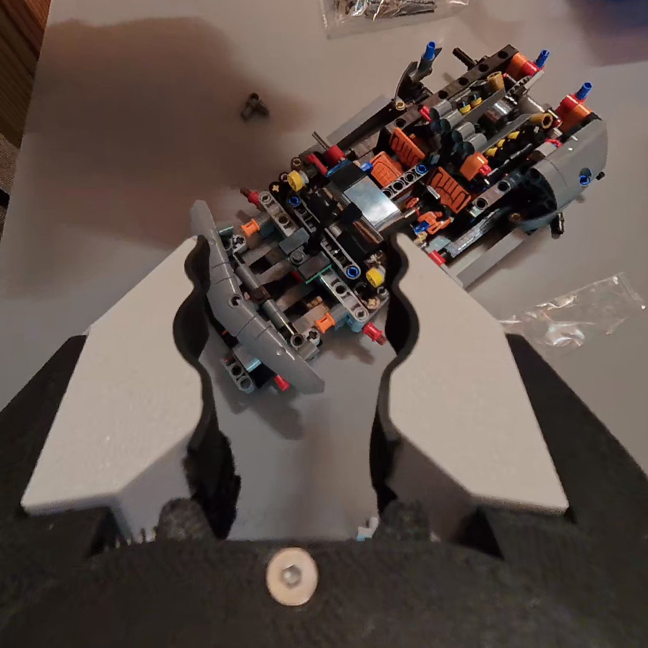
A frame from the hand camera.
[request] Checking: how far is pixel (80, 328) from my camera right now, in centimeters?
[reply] 23.2
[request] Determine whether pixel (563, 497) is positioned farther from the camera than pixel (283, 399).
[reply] no
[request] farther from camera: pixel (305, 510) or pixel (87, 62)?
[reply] pixel (87, 62)
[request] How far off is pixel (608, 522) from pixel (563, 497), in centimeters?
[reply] 0.6
